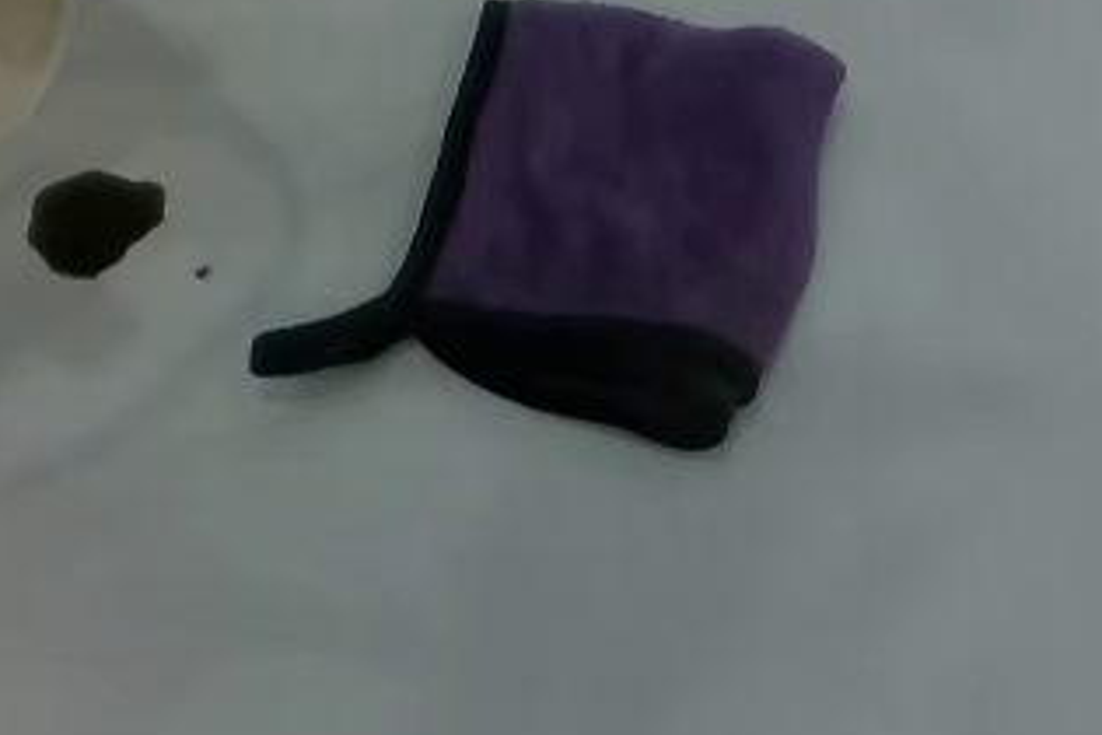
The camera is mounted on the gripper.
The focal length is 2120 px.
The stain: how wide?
Around 1.4 inches.

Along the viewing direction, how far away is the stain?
Around 24.0 inches.

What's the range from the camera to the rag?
Around 22.8 inches.

